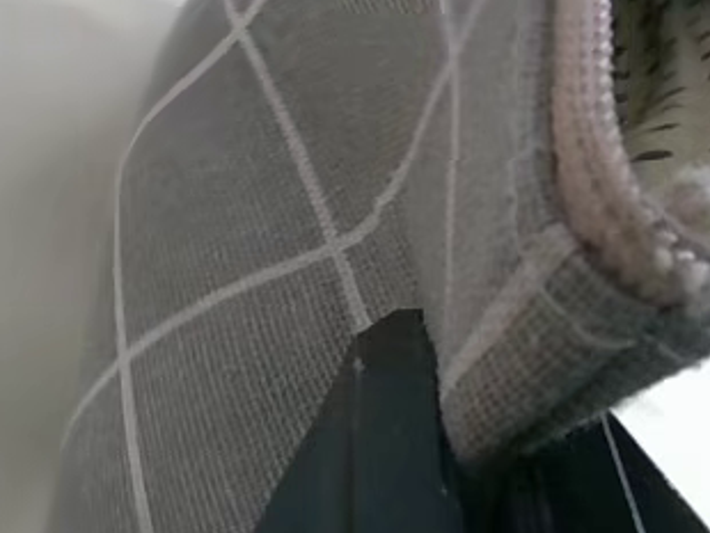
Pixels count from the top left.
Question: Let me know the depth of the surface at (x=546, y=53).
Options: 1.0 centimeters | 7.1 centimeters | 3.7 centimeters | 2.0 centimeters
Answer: 7.1 centimeters

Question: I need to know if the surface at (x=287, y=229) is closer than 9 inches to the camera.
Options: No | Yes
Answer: Yes

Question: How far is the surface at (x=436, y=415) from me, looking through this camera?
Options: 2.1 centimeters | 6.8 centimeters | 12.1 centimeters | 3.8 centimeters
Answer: 6.8 centimeters

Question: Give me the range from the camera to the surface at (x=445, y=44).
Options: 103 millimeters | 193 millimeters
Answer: 103 millimeters

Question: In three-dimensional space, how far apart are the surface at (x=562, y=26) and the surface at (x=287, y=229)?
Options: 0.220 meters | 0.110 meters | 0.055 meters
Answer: 0.055 meters

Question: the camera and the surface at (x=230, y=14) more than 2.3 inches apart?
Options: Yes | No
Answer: Yes

